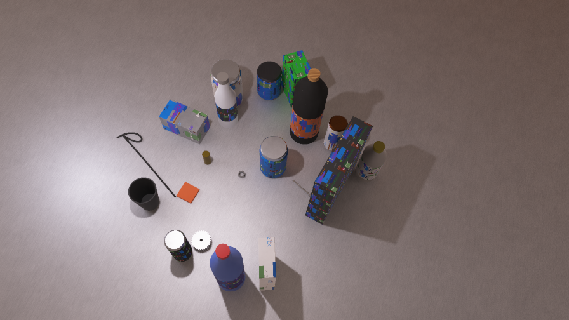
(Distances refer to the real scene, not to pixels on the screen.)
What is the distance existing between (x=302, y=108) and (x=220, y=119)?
28.9 cm

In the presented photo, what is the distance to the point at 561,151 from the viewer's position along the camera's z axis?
1.46 metres

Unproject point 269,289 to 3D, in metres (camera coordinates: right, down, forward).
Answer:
(-0.039, 0.338, 1.235)

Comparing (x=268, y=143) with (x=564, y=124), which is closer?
(x=268, y=143)

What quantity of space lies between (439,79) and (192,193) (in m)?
0.87

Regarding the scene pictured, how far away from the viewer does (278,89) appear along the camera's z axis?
1.45 m

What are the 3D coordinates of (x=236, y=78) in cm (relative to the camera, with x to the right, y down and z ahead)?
(-13.6, -23.2, 134.1)

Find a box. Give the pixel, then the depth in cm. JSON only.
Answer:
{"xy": [293, 72], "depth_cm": 134.8}

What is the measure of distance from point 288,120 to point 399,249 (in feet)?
1.65

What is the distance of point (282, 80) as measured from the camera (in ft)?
4.83

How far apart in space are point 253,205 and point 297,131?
249 millimetres

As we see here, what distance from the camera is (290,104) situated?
147.4cm

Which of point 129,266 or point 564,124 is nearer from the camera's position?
point 129,266

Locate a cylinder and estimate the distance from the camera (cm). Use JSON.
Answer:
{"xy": [206, 157], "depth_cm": 134.2}

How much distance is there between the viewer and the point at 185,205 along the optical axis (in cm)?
133.5

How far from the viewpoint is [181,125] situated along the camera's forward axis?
135.2 cm

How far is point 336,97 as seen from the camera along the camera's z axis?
150.3cm

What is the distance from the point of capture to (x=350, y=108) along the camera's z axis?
1488 mm

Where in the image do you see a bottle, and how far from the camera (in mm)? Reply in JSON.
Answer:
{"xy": [308, 107], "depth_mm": 1231}

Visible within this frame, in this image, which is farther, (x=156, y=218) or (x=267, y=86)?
(x=267, y=86)
